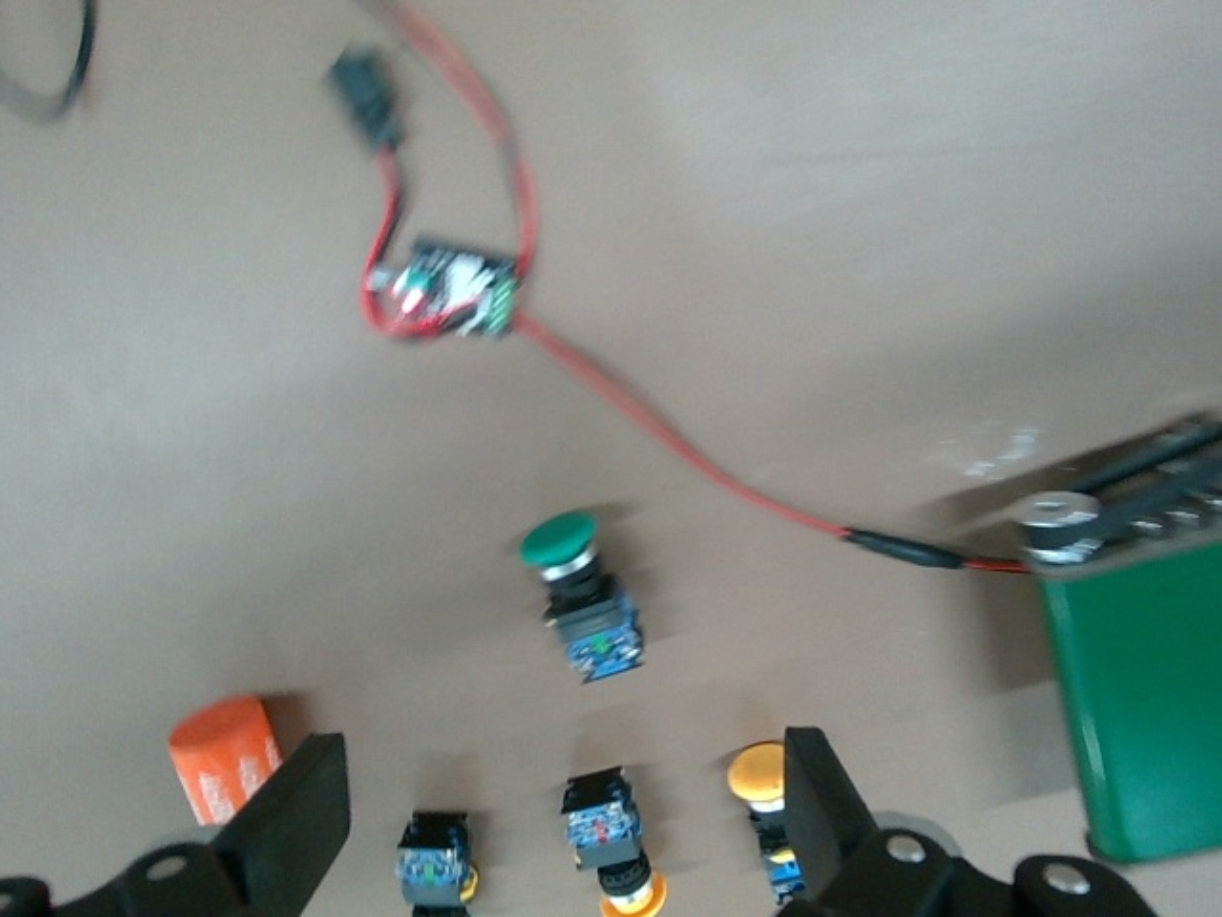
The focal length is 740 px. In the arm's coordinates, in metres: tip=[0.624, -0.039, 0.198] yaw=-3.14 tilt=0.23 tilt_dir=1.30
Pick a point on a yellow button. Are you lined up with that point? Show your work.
Yellow button: pixel (758, 789)
Going straight down, the gripper lands at: (620, 467)
Error right in the image ≈ 0.070 m
Error up in the image ≈ -0.161 m
Image right, in the arm's axes = (cos(yaw), sin(yaw)) = (cos(-3.14), sin(-3.14)) = (-1.000, -0.002)
Image up, in the arm's axes = (-sin(yaw), cos(yaw)) = (0.002, -1.000)
Move = error right * image right + error up * image up = 0.070 * (-1.000, -0.002) + (-0.161) * (0.002, -1.000) = (-0.070, 0.161) m
Goal = tip + move = (0.624, -0.039) + (-0.070, 0.161) = (0.554, 0.122) m
Length of the move = sqrt((-0.070)^2 + 0.161^2) = 0.176 m
Lined up (within 0.02 m)? 0.176 >= 0.02, so no
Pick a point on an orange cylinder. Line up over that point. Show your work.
Orange cylinder: pixel (228, 755)
Going straight down, the gripper lands at: (620, 467)
Error right in the image ≈ -0.201 m
Error up in the image ≈ -0.142 m
Image right, in the arm's axes = (cos(yaw), sin(yaw)) = (cos(-3.14), sin(-3.14)) = (-1.000, -0.002)
Image up, in the arm's axes = (-sin(yaw), cos(yaw)) = (0.002, -1.000)
Move = error right * image right + error up * image up = -0.201 * (-1.000, -0.002) + (-0.142) * (0.002, -1.000) = (0.201, 0.142) m
Goal = tip + move = (0.624, -0.039) + (0.201, 0.142) = (0.825, 0.103) m
Length of the move = sqrt(0.201^2 + 0.142^2) = 0.246 m
Lined up before moving (within 0.02 m)? 0.246 >= 0.02, so no
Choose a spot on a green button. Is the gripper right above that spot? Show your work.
Green button: pixel (579, 597)
Going straight down, the gripper lands at: (620, 467)
Error right in the image ≈ -0.020 m
Error up in the image ≈ -0.058 m
Image right, in the arm's axes = (cos(yaw), sin(yaw)) = (cos(-3.14), sin(-3.14)) = (-1.000, -0.002)
Image up, in the arm's axes = (-sin(yaw), cos(yaw)) = (0.002, -1.000)
Move = error right * image right + error up * image up = -0.020 * (-1.000, -0.002) + (-0.058) * (0.002, -1.000) = (0.020, 0.058) m
Goal = tip + move = (0.624, -0.039) + (0.020, 0.058) = (0.644, 0.019) m
Length of the move = sqrt(0.020^2 + 0.058^2) = 0.061 m
Lined up (within 0.02 m)? 0.061 >= 0.02, so no
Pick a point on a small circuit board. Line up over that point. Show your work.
Small circuit board: pixel (445, 291)
Going straight down, the gripper lands at: (620, 467)
Error right in the image ≈ -0.076 m
Error up in the image ≈ 0.086 m
Image right, in the arm's axes = (cos(yaw), sin(yaw)) = (cos(-3.14), sin(-3.14)) = (-1.000, -0.002)
Image up, in the arm's axes = (-sin(yaw), cos(yaw)) = (0.002, -1.000)
Move = error right * image right + error up * image up = -0.076 * (-1.000, -0.002) + 0.086 * (0.002, -1.000) = (0.076, -0.086) m
Goal = tip + move = (0.624, -0.039) + (0.076, -0.086) = (0.700, -0.125) m
Length of the move = sqrt(0.076^2 + (-0.086)^2) = 0.115 m
Lined up before moving (within 0.02 m)? 0.115 >= 0.02, so no
